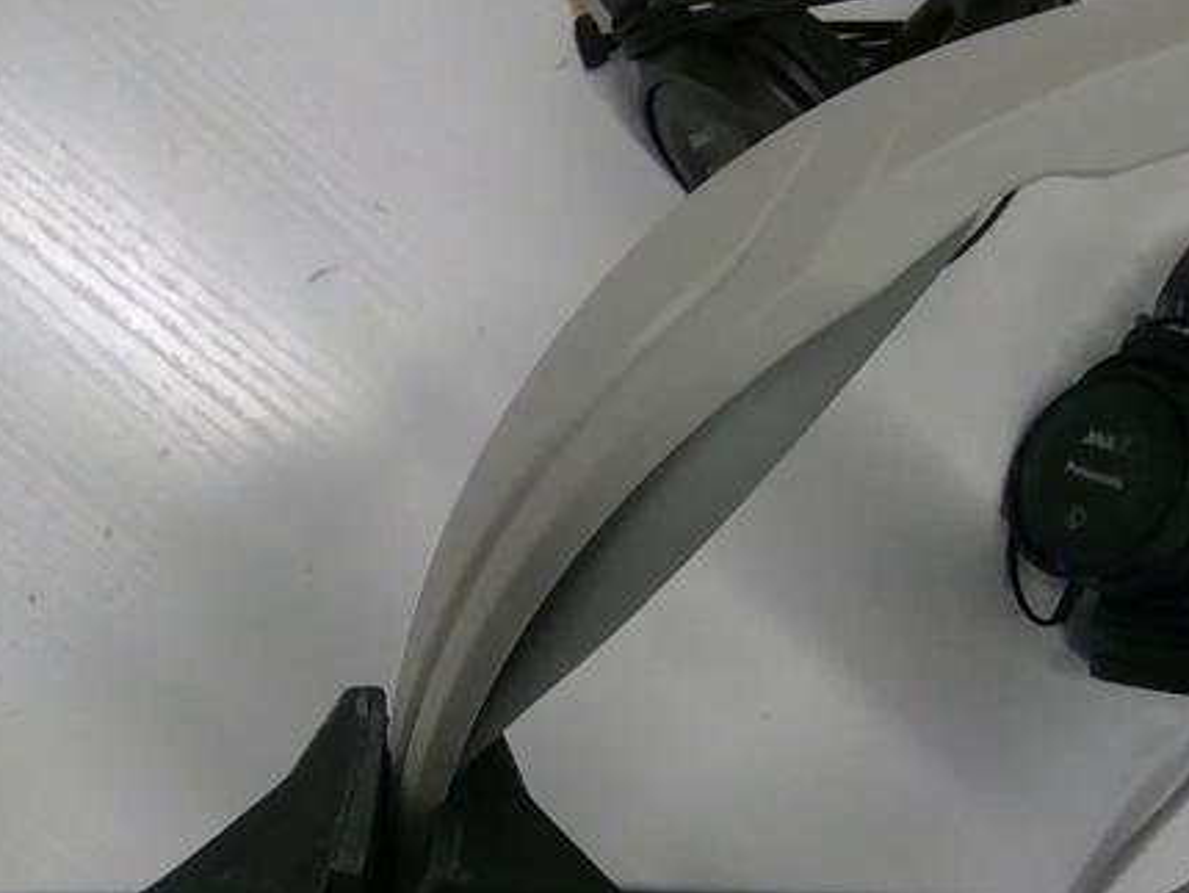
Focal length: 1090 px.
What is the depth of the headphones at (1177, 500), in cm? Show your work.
True span ≈ 13.1 cm
Opposite edges: (1177, 266), (1177, 692)
Span in the image = 692 − 266 = 426 px
Distance from the camera = focal length × true span / span in the image = 1090 × 13.1 / 426 = 33.5 cm
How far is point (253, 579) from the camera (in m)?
0.324
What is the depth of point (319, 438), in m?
0.323
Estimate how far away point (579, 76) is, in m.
0.324
